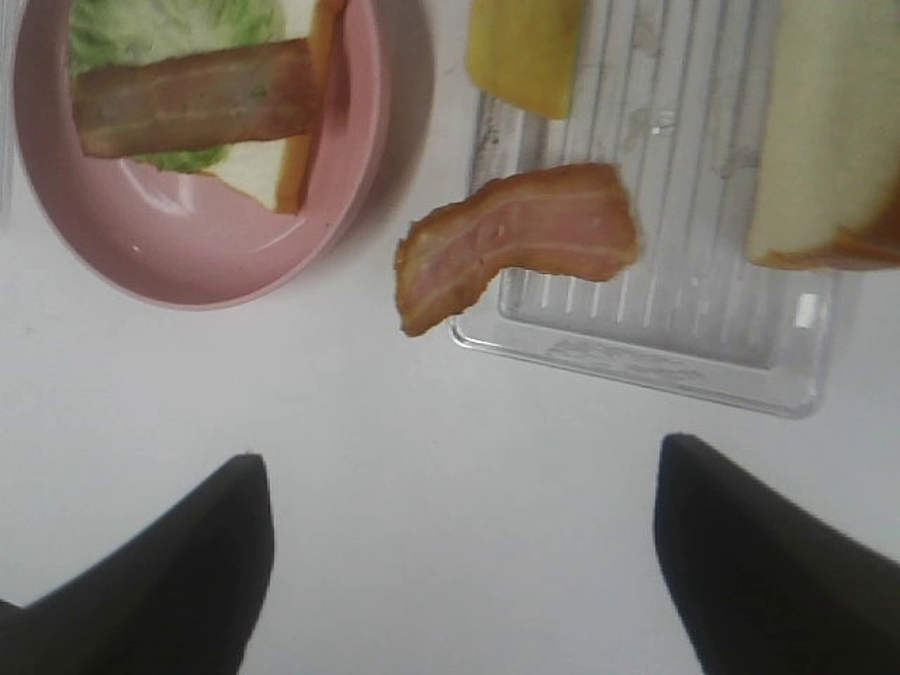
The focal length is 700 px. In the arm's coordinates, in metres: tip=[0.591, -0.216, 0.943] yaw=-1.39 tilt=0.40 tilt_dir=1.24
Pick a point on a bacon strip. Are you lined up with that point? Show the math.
Bacon strip: at (554, 221)
Where the gripper would land: (597, 312)
Gap right in the image ≈ -0.017 m
Gap up in the image ≈ 0.039 m
Image right, in the arm's axes = (cos(yaw), sin(yaw)) = (cos(-1.39), sin(-1.39)) = (0.180, -0.984)
Image up, in the arm's axes = (-sin(yaw), cos(yaw)) = (0.984, 0.180)
Move = gap right · image right + gap up · image up = -0.017 · (0.180, -0.984) + 0.039 · (0.984, 0.180) = (0.035, 0.024) m
Goal = tip + move = (0.591, -0.216) + (0.035, 0.024) = (0.626, -0.192) m
Distance to move = √(0.035² + 0.024²) = 0.042 m
Lined up (within 0.02 m)? 0.042 ≥ 0.02, so no
